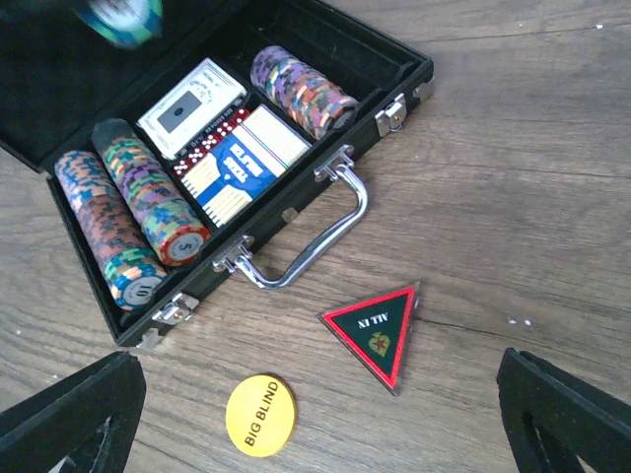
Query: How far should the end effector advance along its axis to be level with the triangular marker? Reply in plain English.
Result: The triangular marker: 4.6 inches.
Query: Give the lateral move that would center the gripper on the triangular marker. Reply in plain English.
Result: Probably 1.3 inches to the right.
